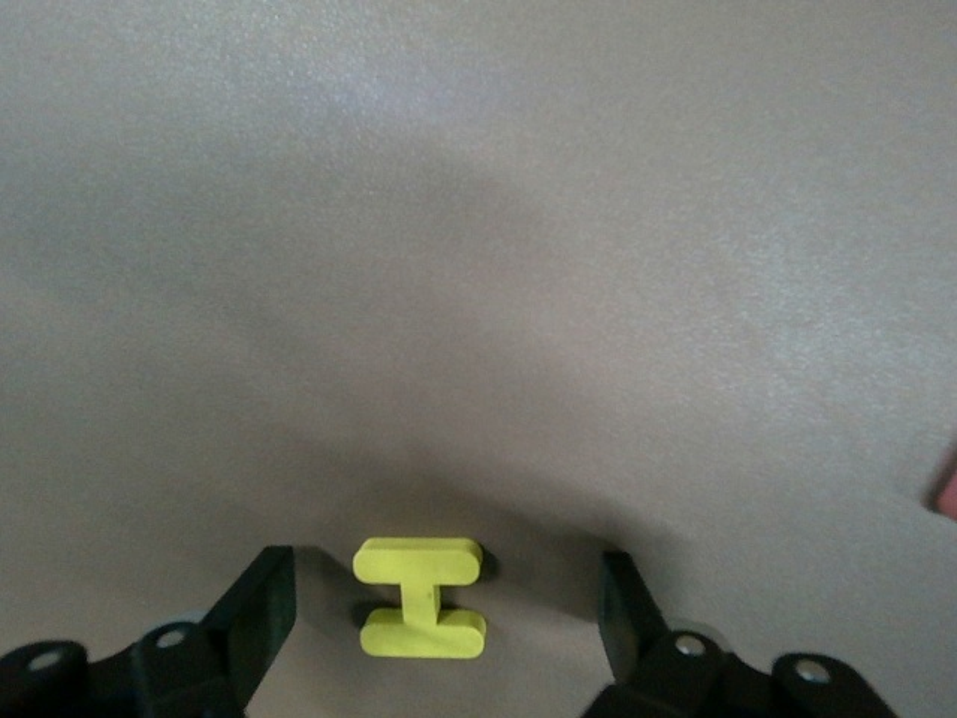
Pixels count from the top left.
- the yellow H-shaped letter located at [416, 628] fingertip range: 0.023 m
